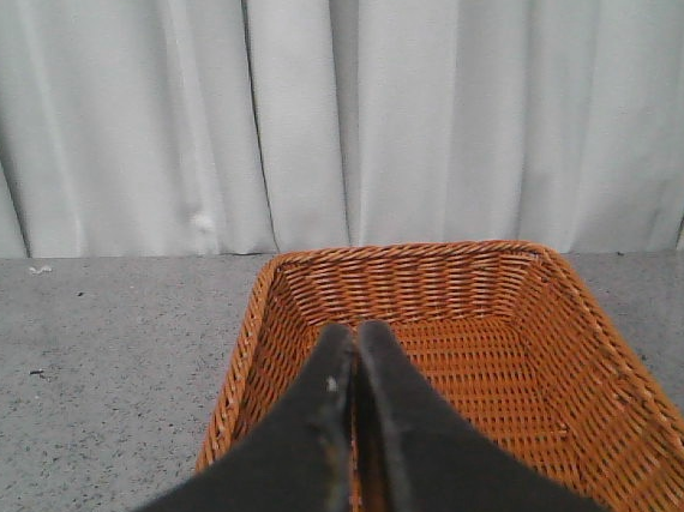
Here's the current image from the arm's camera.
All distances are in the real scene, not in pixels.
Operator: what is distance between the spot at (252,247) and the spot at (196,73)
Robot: 19.2 centimeters
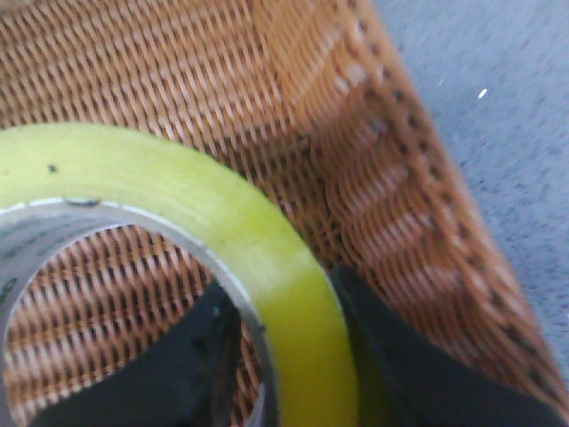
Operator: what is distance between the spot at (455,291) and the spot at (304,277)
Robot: 8.1 centimeters
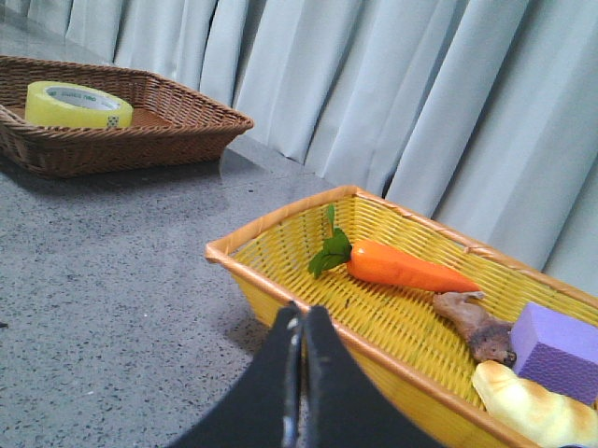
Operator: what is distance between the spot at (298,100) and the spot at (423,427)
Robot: 59.0 centimeters
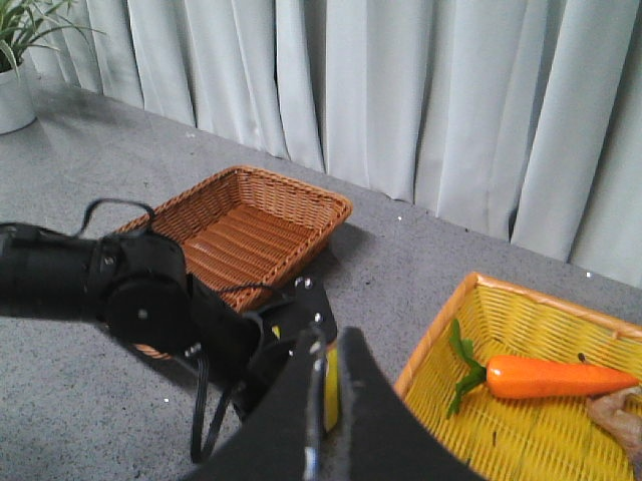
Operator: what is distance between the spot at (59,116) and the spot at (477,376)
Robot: 108.5 centimeters
